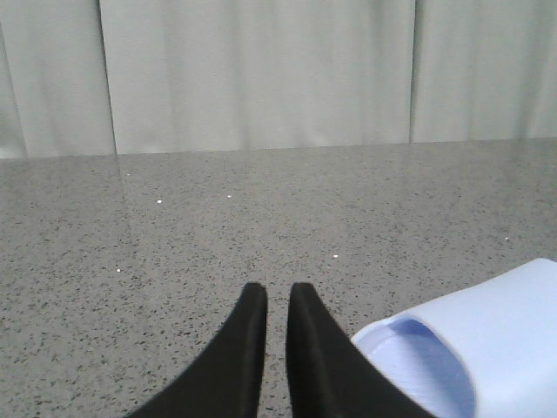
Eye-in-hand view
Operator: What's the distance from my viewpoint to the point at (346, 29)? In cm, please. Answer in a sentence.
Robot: That's 59.0 centimeters.
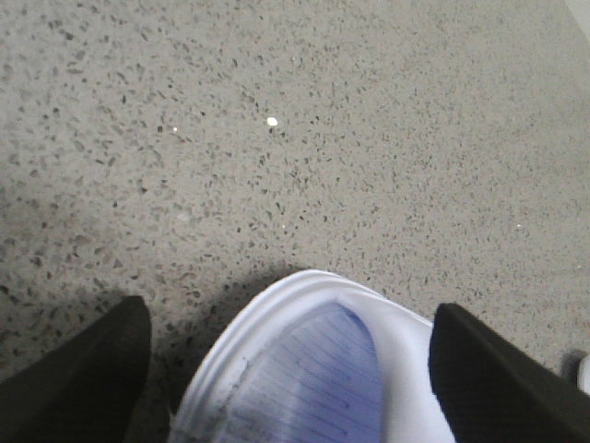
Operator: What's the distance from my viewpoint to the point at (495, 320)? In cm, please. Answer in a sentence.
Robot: That's 25.2 centimeters.
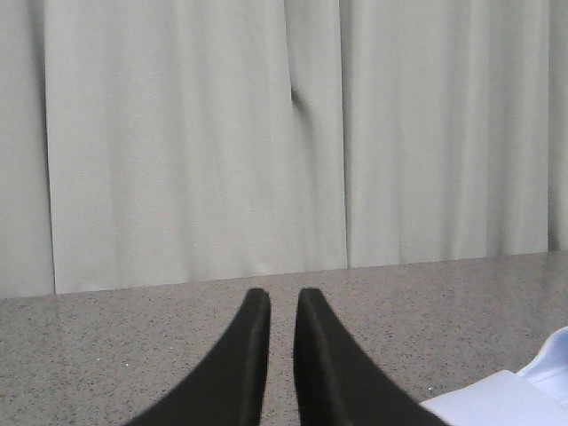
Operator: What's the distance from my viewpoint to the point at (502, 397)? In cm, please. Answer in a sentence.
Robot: That's 28.5 centimeters.
